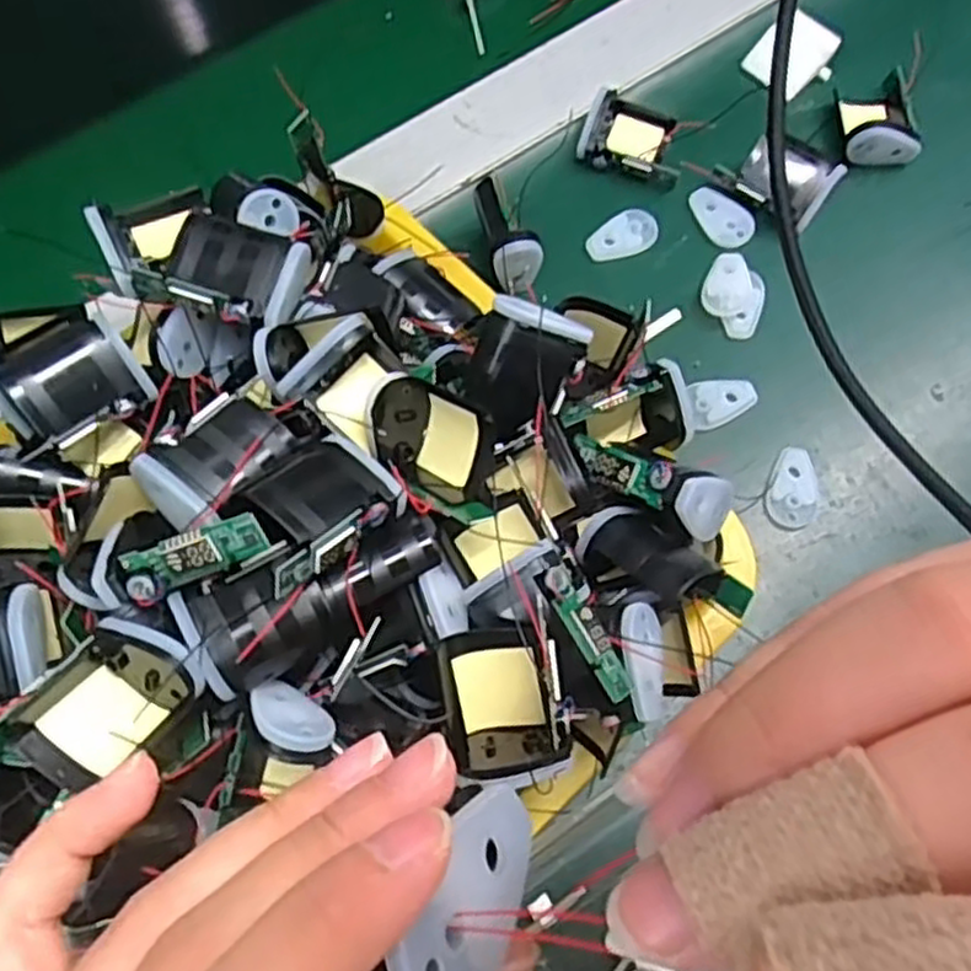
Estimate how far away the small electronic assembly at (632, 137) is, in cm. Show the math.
Edge pixels: (576, 144), (677, 175)
True size ≈ 5.2 cm
Size in pixels = √((677 - 576)² + (175 - 144)²) = 106 px
Focal length ≈ 870 px
Depth = focal length · true size / size in pixels = 870 · 5.2 / 106 = 42.7 cm
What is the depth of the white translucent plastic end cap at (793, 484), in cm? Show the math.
Edge pixels: (793, 446), (793, 531)
True size ≈ 3.6 cm
Size in pixels = 531 - 446 = 85 px
Depth = focal length · true size / size in pixels = 870 · 3.6 / 85 = 36.8 cm
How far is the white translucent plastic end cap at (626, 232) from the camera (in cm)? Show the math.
Edge pixels: (587, 254), (656, 220)
True size ≈ 3.7 cm
Size in pixels = √((656 - 587)² + (254 - 220)²) = 77 px
Depth = focal length · true size / size in pixels = 870 · 3.7 / 77 = 41.8 cm
